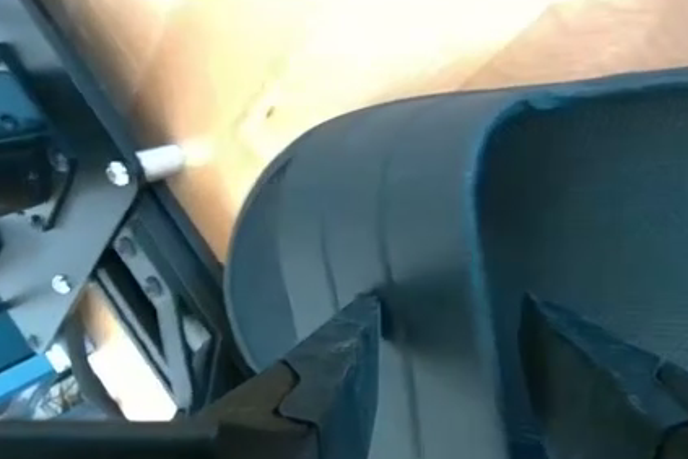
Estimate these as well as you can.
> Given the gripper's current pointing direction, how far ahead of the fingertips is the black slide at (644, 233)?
0.6 inches
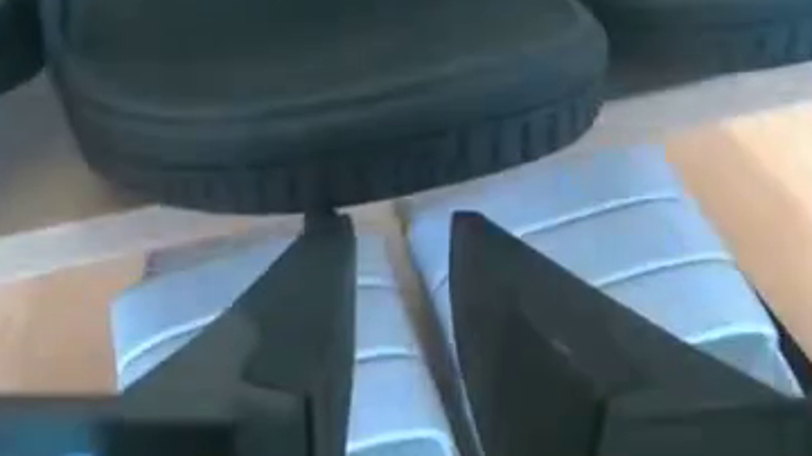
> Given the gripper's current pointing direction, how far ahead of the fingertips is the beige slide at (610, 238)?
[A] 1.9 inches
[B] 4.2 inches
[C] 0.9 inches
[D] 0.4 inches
[B] 4.2 inches
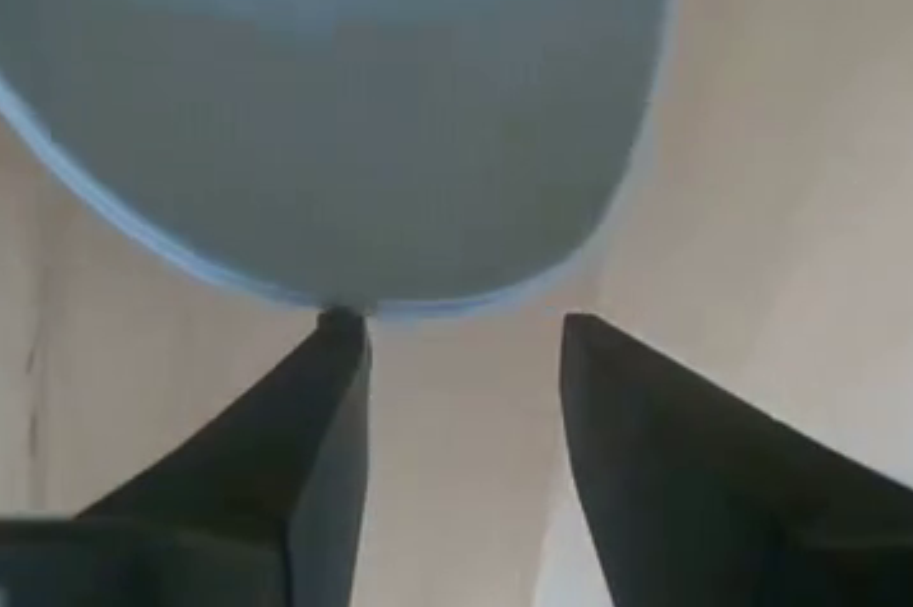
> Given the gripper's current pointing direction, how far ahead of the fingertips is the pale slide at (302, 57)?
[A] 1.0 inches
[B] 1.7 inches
[A] 1.0 inches
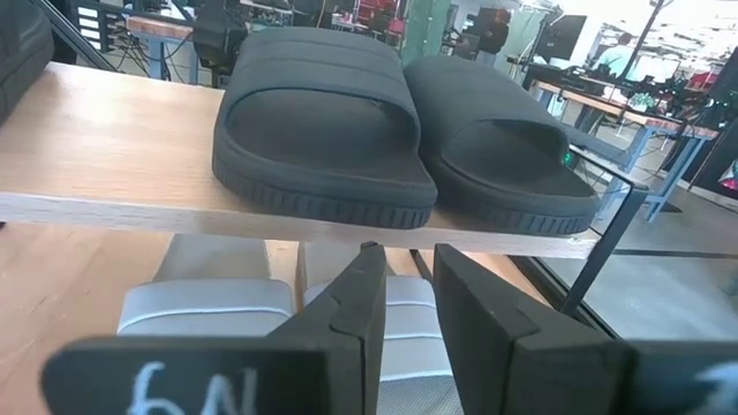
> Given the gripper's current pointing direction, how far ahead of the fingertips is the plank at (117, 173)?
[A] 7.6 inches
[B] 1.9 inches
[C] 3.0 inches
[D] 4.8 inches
[B] 1.9 inches
